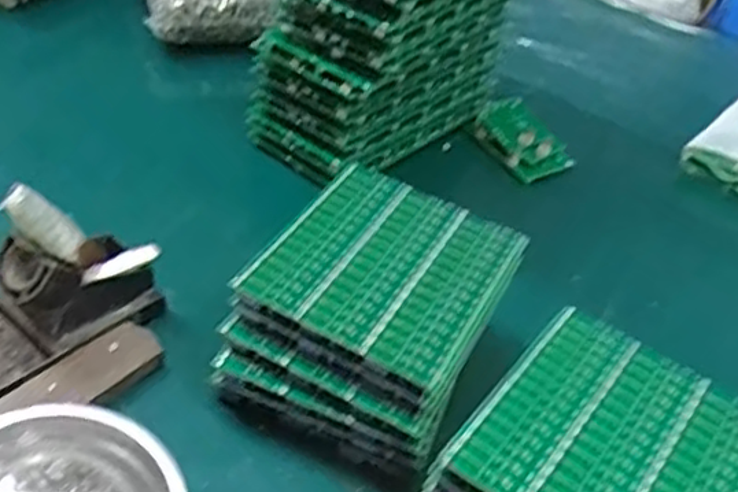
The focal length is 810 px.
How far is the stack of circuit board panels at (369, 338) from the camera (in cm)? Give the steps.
Endpoints: (415, 188), (301, 428)
Physical size ≈ 16.1 cm
Size in pixels = √((415 - 301)² + (428 - 188)²) = 266 px
Depth = focal length · physical size / size in pixels = 810 · 16.1 / 266 = 49.0 cm
